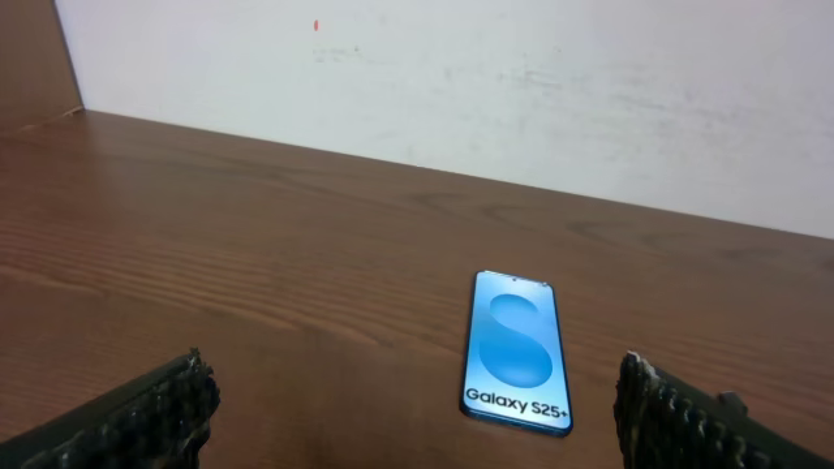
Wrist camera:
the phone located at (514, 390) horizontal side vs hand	right
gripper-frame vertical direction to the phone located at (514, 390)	down
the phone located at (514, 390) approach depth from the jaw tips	0.147 metres
